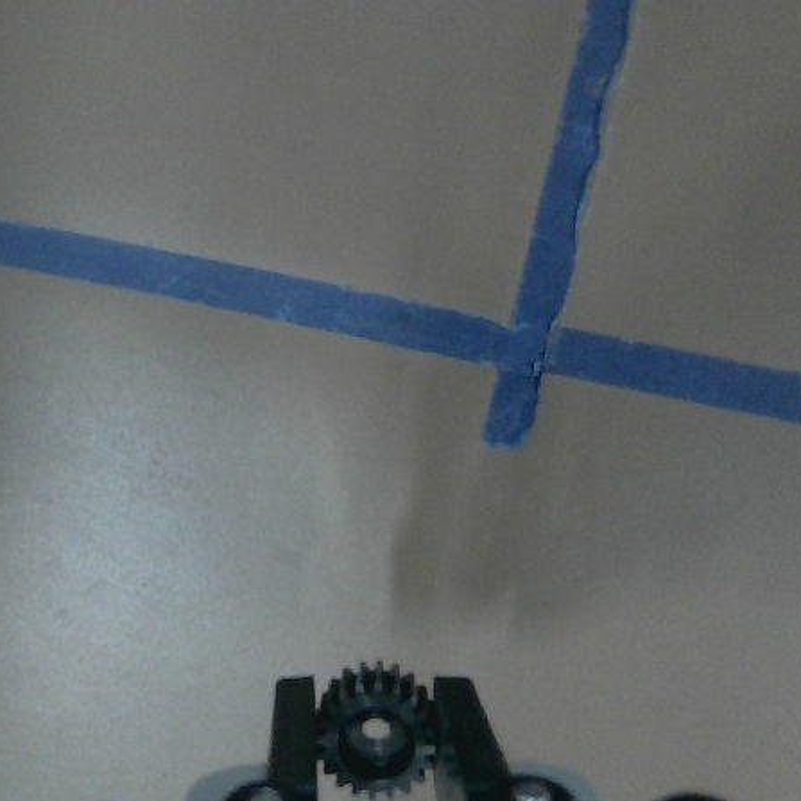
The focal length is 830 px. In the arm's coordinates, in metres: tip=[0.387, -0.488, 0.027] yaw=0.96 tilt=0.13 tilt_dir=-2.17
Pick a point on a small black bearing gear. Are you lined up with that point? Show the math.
Small black bearing gear: pixel (373, 717)
Spot straight below the gripper: (373, 730)
Error right in the image ≈ 0.000 m
Error up in the image ≈ 0.006 m
Image right, in the arm's axes = (cos(yaw), sin(yaw)) = (cos(0.96), sin(0.96)) = (0.574, 0.819)
Image up, in the arm's axes = (-sin(yaw), cos(yaw)) = (-0.819, 0.574)
Move = error right * image right + error up * image up = 0.000 * (0.574, 0.819) + 0.006 * (-0.819, 0.574) = (-0.005, 0.003) m
Target = tip + move = (0.387, -0.488) + (-0.005, 0.003) = (0.382, -0.485) m
Distance to move = sqrt((-0.005)^2 + 0.003^2) = 0.006 m
Lined up (within 0.02 m)? 0.006 < 0.02, so yes
